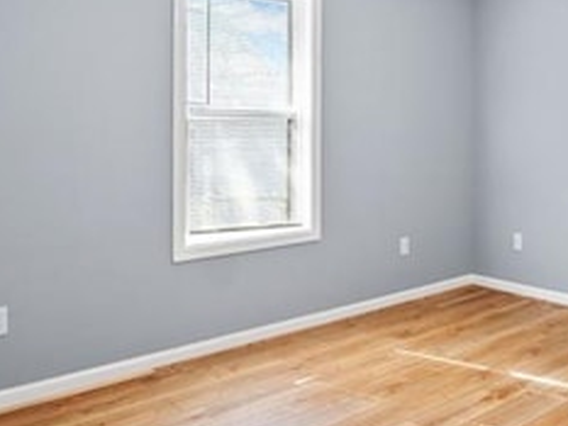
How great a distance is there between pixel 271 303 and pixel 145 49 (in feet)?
5.22

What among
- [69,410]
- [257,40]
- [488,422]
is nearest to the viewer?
[488,422]

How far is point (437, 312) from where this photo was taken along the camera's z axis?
13.6ft

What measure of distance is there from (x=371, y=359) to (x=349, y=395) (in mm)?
471

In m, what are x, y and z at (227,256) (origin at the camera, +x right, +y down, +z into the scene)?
(-0.26, 0.23, 3.76)

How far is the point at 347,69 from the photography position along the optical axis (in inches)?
161

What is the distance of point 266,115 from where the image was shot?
12.8ft

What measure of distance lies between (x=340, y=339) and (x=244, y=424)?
1.11 metres

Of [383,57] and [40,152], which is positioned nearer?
[40,152]

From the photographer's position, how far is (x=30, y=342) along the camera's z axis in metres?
3.27

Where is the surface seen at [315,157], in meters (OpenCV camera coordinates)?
(0.24, -0.36, 4.00)

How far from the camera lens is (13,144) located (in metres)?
3.17

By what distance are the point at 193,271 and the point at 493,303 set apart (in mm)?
2034

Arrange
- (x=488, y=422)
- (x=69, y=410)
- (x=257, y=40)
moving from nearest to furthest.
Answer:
(x=488, y=422)
(x=69, y=410)
(x=257, y=40)

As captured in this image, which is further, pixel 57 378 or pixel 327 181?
pixel 327 181

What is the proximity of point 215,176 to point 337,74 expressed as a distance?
102cm

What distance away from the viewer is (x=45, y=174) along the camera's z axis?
128 inches

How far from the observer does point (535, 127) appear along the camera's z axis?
4202 mm

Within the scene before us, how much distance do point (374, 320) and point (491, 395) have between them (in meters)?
1.37

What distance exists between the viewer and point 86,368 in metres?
3.40

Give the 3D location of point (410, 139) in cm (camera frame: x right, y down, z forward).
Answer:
(93, -53, 441)

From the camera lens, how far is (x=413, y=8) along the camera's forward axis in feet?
14.2

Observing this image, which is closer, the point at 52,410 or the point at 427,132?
the point at 52,410
